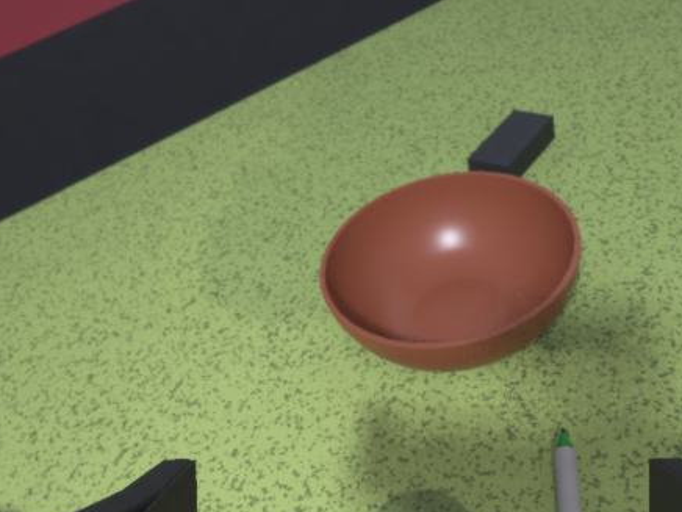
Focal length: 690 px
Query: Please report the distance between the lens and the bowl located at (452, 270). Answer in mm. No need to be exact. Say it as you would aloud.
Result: four hundred two millimetres
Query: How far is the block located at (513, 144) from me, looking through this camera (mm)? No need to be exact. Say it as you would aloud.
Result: four hundred fifty-eight millimetres
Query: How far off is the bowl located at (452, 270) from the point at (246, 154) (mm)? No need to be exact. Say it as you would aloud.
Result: two hundred fifty-one millimetres
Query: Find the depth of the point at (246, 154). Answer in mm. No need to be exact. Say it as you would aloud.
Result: five hundred eighty-five millimetres
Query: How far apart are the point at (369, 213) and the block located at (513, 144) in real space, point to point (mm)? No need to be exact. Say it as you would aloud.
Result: one hundred twenty-seven millimetres
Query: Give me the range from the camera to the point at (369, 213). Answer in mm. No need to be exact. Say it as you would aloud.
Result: three hundred ninety-six millimetres
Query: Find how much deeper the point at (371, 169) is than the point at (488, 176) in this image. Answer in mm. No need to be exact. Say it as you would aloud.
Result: one hundred thirty millimetres
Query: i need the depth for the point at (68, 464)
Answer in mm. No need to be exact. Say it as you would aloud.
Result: three hundred seventy-seven millimetres
